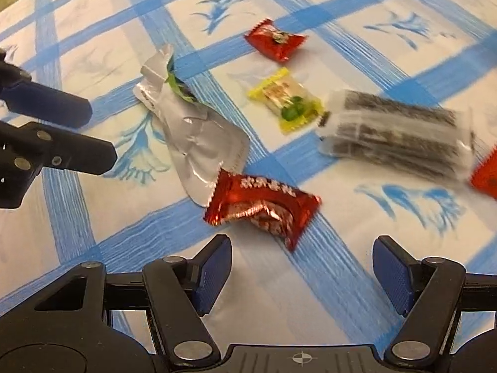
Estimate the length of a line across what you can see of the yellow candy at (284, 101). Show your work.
Physical size: about 2.4 cm
Edges: (274, 113), (301, 85)
Size in the image = sqrt((301 - 274)^2 + (113 - 85)^2) = 39 px
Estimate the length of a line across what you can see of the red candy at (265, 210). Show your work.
Physical size: about 5.0 cm
Edges: (213, 193), (308, 224)
Size in the image = sqrt((308 - 213)^2 + (224 - 193)^2) = 100 px
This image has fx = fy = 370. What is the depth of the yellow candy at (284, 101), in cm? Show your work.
Distance = focal length * physical size / size in the image = 370 * 2.4 / 39 = 22.8 cm
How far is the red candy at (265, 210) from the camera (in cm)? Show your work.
Distance = focal length * physical size / size in the image = 370 * 5.0 / 100 = 18.5 cm
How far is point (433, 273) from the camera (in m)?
0.092
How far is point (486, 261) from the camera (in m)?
0.168
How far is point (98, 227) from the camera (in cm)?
18.6
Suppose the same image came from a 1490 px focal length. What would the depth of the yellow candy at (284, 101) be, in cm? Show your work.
Distance = focal length * physical size / size in the image = 1490 * 2.4 / 39 = 91.7 cm
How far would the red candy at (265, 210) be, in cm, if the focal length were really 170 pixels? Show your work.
Distance = focal length * physical size / size in the image = 170 * 5.0 / 100 = 8.5 cm
